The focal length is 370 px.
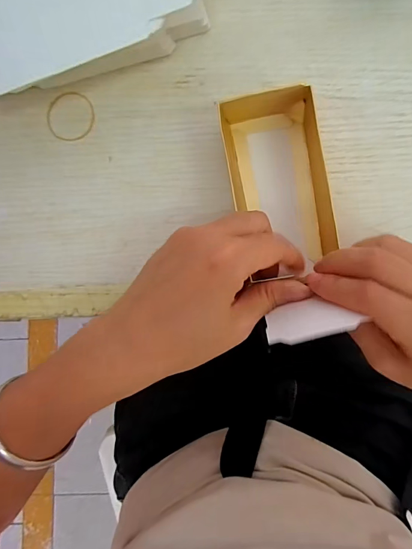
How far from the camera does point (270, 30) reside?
25.4cm

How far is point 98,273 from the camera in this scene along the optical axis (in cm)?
25.2

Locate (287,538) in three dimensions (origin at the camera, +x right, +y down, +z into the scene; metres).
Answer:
(0.058, 0.184, 0.260)

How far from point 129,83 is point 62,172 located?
0.259 feet

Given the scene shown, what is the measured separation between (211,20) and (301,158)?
0.400 feet

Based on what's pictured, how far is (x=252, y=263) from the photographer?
0.18 meters

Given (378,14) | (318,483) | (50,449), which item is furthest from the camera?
(318,483)

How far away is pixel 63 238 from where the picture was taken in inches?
10.17

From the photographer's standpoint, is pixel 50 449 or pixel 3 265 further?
pixel 3 265

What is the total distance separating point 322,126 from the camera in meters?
0.24

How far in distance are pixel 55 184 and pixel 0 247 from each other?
0.186 ft

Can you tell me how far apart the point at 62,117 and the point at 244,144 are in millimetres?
130

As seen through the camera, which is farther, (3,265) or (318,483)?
(318,483)

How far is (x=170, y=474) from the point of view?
36.7cm

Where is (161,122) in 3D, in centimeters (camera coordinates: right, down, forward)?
(-3.1, -10.7, 25.5)

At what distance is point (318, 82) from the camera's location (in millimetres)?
245

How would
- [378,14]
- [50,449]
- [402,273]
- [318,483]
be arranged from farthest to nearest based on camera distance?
[318,483] > [378,14] > [50,449] > [402,273]

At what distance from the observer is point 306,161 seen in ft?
0.78

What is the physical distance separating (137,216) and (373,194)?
0.16m

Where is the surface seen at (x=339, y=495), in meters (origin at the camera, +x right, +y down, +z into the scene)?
(0.117, 0.191, 0.317)

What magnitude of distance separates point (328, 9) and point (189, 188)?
0.17 meters

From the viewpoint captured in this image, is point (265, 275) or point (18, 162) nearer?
point (265, 275)

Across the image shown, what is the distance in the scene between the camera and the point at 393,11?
0.799 feet
